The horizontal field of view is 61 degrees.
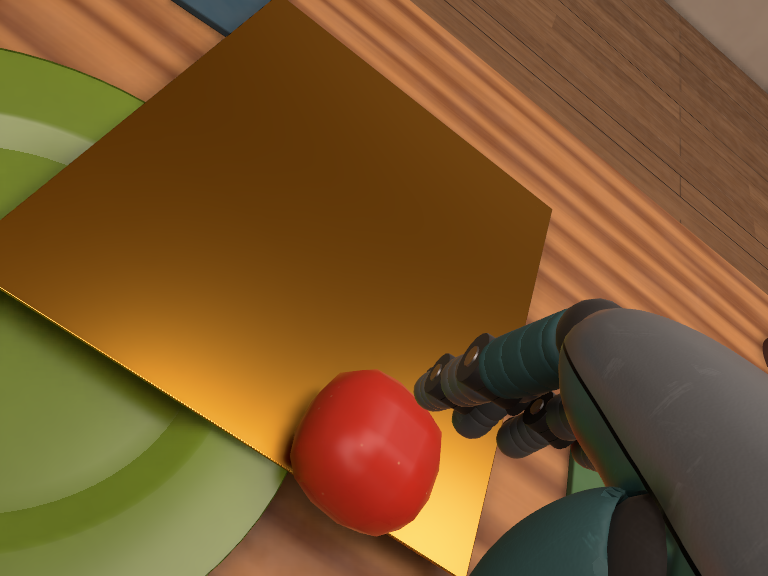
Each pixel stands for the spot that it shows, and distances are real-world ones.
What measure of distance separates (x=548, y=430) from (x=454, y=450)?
0.808 ft

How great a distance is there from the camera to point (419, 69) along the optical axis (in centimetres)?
72.1

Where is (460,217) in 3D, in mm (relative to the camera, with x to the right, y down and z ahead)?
(68, -63, 585)

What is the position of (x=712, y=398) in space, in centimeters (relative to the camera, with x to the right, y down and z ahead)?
(4.8, 1.6, 9.6)

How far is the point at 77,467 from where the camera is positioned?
33.4cm

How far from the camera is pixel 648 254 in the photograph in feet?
2.566

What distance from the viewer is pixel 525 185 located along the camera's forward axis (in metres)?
0.714

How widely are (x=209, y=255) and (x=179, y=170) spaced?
68 mm

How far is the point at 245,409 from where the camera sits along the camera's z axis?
1.250 ft

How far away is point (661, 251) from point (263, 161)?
1.751 ft

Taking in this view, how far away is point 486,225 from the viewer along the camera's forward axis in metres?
0.600

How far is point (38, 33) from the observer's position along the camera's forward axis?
18.47 inches

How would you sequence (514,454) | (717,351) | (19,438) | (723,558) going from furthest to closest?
(19,438) → (514,454) → (717,351) → (723,558)

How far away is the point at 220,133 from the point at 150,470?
0.250 m

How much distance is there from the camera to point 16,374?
342mm

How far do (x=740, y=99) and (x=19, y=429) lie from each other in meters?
3.463

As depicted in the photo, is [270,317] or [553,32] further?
[553,32]

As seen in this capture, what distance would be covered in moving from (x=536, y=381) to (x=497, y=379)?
0.045 ft

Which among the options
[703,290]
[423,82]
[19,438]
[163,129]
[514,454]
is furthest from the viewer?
[703,290]

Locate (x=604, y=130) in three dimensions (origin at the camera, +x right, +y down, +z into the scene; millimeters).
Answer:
(706, -504, 2101)

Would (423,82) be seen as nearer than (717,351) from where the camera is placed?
No

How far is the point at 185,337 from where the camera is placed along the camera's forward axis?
384mm

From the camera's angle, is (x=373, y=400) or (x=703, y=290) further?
(x=703, y=290)
